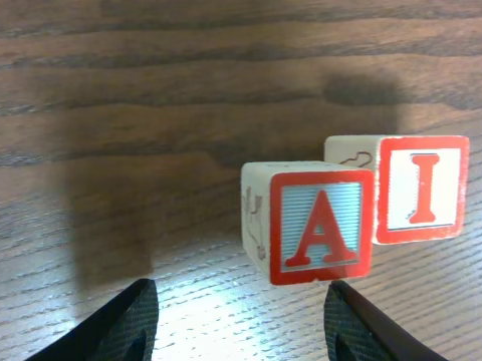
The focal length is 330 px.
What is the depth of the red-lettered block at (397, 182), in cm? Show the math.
Physical span ~ 2.9 cm
Edge pixels: (397, 136), (397, 243)
Apparent span = 243 - 136 = 107 px
Distance = focal length * physical span / apparent span = 330 * 2.9 / 107 = 8.9 cm
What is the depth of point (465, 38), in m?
0.123
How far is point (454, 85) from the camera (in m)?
0.125
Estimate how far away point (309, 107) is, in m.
0.112
